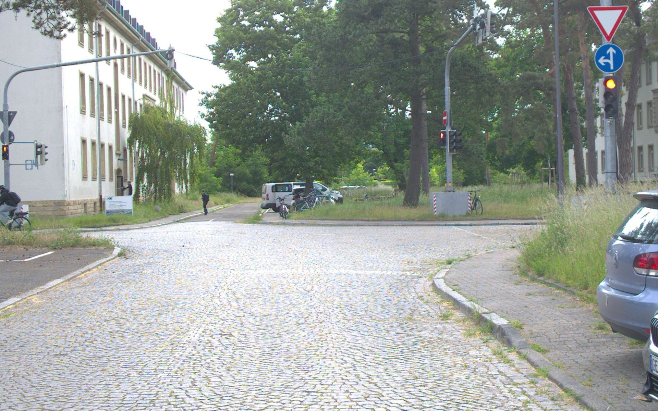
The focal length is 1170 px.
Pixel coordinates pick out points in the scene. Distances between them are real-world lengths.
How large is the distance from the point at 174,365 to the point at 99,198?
53.6 metres

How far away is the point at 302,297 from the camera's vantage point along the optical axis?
15844 mm

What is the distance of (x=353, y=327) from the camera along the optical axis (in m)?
12.6

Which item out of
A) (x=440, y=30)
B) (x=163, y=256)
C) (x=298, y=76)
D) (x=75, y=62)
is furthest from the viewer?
(x=298, y=76)

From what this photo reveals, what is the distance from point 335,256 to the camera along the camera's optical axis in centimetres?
2451

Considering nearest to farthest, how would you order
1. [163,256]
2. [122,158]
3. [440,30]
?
[163,256] → [440,30] → [122,158]

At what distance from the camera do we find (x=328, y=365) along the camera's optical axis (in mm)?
9848

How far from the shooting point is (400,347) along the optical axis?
36.2ft

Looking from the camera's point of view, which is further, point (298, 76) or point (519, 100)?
point (298, 76)

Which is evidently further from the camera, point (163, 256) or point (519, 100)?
point (519, 100)

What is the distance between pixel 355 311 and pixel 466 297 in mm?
1654

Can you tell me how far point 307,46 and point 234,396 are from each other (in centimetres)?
5580

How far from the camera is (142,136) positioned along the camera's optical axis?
2955 inches

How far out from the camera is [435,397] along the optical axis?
8.32 m

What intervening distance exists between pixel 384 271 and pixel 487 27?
67.7 feet

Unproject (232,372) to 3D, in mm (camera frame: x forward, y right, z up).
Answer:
(9627, -777, -1393)

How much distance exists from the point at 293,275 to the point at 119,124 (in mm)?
52264

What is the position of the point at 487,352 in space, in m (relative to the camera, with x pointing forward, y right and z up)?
(10.92, 1.50, -1.40)

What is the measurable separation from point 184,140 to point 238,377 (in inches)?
2649

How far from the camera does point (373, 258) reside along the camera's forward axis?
2395 cm

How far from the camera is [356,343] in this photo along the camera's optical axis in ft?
37.2

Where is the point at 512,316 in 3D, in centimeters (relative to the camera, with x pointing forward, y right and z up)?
(1251, 198, -122)

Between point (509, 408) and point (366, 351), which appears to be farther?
point (366, 351)
